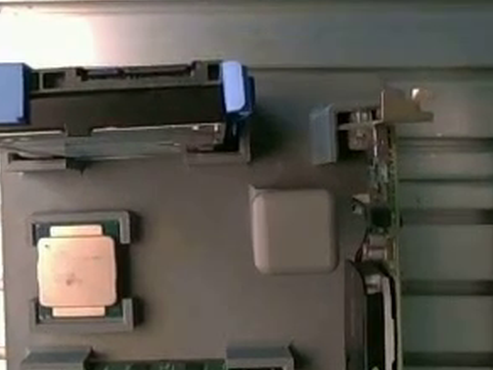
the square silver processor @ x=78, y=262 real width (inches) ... 1.7
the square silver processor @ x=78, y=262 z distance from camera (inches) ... 14.2
